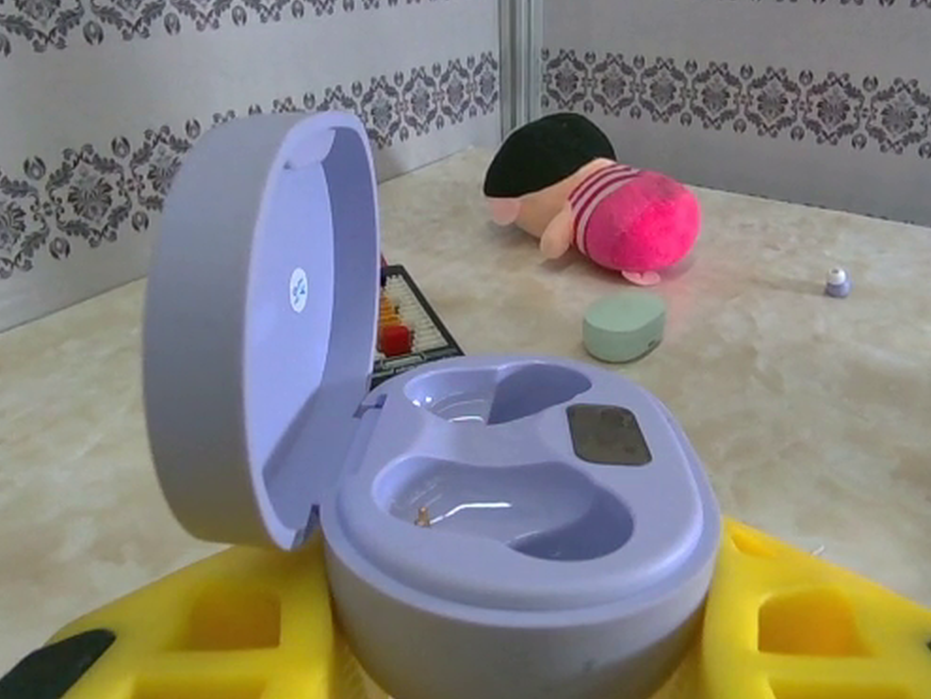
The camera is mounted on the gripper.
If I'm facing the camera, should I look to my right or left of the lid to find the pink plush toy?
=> left
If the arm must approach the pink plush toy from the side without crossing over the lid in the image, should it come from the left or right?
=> right
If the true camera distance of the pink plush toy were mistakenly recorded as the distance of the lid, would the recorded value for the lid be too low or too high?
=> too high
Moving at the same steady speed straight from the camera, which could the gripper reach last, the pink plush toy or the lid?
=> the pink plush toy
